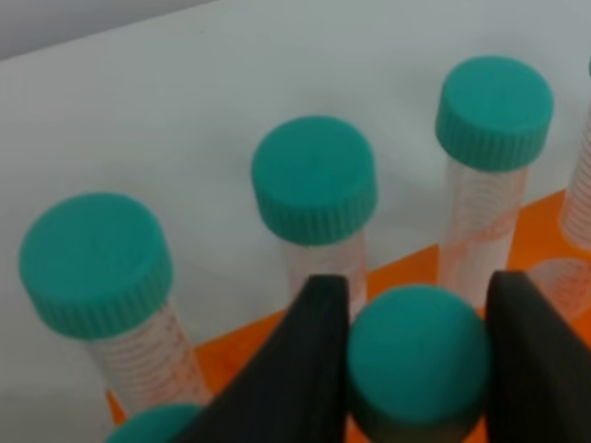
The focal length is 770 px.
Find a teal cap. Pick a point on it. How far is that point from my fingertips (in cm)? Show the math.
Where the fingertips would meet: pixel (418, 329), depth ≈ 12.4 cm
Teal cap: pixel (93, 257), depth ≈ 11.8 cm
Forward = object depth − fingertip depth = 11.8 − 12.4 = -0.6 cm
Right of the fingertips ≈ -4.9 cm
Down from the fingertips ≈ -1.3 cm
Total distance = √(forward² + right² + down²) = √((-0.6)² + (-4.9)² + (-1.3)²) = 5.1 cm
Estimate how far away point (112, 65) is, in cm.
31.6
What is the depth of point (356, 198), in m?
0.131
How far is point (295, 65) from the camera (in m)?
0.318
